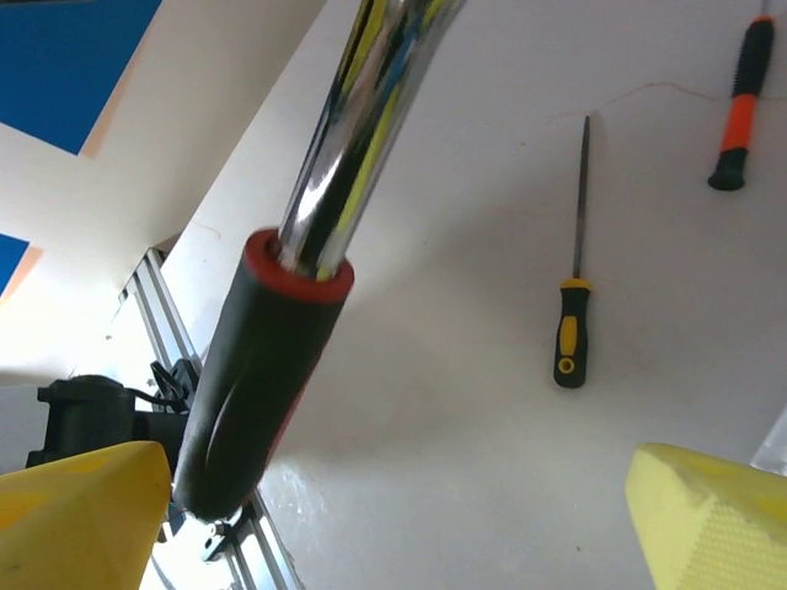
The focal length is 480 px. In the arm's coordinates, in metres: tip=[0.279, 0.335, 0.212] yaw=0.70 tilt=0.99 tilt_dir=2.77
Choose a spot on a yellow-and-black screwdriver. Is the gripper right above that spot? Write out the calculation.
Yellow-and-black screwdriver: at (572, 332)
Going straight down, the gripper lands at: (626, 473)
Offset right in the picture ≈ -0.014 m
Offset up in the picture ≈ 0.073 m
Picture right, in the arm's axes = (cos(yaw), sin(yaw)) = (cos(0.70), sin(0.70)) = (0.765, 0.644)
Picture up, in the arm's axes = (-sin(yaw), cos(yaw)) = (-0.644, 0.765)
Move = offset right · picture right + offset up · picture up = -0.014 · (0.765, 0.644) + 0.073 · (-0.644, 0.765) = (-0.058, 0.047) m
Goal = tip + move = (0.279, 0.335) + (-0.058, 0.047) = (0.221, 0.382) m
Length of the move = √((-0.058)² + 0.047²) = 0.075 m
Lined up (within 0.02 m)? 0.075 ≥ 0.02, so no
